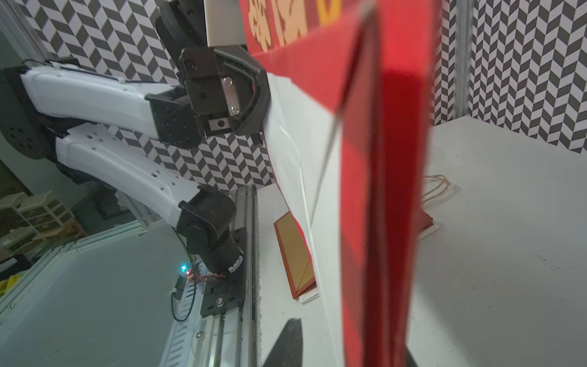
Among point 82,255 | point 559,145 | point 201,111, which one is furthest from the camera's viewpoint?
point 82,255

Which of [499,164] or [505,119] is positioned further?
[505,119]

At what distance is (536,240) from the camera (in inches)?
13.59

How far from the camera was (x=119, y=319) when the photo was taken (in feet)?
1.532

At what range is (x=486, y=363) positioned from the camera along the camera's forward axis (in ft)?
0.830

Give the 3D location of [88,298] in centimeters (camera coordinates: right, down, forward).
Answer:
(-39.7, 20.9, 53.9)

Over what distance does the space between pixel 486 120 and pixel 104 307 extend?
39.86 inches

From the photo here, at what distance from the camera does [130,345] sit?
1.368 ft

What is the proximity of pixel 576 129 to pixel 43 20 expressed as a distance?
3.648 feet

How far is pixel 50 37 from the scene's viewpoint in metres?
0.580

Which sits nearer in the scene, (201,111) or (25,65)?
(201,111)

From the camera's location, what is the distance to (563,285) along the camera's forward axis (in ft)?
0.938

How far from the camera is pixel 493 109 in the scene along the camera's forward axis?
25.58 inches

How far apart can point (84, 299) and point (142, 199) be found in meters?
0.288

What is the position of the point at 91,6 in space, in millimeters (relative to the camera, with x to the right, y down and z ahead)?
(-411, -341, 565)

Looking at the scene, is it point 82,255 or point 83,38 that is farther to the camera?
point 82,255

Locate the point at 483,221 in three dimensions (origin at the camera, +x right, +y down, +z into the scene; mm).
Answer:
(327, 61, 401)

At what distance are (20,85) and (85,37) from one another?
1.000 feet

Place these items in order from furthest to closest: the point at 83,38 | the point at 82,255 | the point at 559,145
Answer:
the point at 82,255, the point at 83,38, the point at 559,145

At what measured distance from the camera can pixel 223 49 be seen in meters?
0.217

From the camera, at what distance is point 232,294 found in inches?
16.59

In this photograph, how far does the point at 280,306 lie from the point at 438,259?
25.3 centimetres

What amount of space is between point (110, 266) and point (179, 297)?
25.1cm
